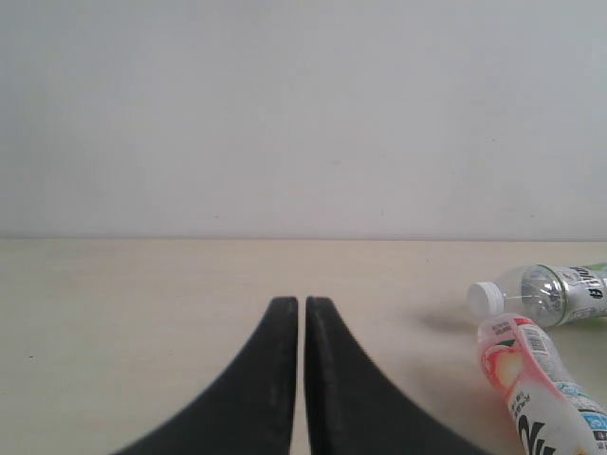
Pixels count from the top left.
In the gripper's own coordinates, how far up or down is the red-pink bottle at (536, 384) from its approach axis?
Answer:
15.0 cm down
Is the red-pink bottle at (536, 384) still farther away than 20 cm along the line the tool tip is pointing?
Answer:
no
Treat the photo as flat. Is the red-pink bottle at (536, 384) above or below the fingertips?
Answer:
below
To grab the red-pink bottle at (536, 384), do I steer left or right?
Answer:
right
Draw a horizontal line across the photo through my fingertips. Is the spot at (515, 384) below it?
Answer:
yes
